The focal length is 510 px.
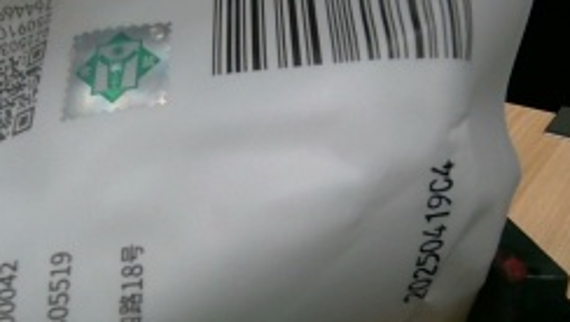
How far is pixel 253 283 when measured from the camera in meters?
0.06

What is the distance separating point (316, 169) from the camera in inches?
2.47

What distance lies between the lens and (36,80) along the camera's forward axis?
0.08m

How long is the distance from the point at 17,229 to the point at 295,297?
3.9 centimetres

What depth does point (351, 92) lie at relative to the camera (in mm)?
64

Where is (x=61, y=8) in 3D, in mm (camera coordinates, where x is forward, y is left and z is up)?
(77, 33, 22)

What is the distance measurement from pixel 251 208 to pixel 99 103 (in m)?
0.03

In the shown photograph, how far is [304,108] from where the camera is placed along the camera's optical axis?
0.07 meters

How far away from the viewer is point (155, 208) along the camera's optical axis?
6.6cm

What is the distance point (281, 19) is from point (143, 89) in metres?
0.02

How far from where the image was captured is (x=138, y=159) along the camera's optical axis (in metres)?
0.07

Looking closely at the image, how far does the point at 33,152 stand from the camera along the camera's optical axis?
7.2 cm

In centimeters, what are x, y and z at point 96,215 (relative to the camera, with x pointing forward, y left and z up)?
(6.7, 2.5, -0.7)

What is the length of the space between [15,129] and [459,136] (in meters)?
0.06

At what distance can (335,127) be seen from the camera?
64 mm

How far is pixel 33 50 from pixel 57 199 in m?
0.02

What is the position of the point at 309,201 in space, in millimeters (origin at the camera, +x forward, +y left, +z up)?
(62, -3, -5)

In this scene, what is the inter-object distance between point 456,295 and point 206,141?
43 mm
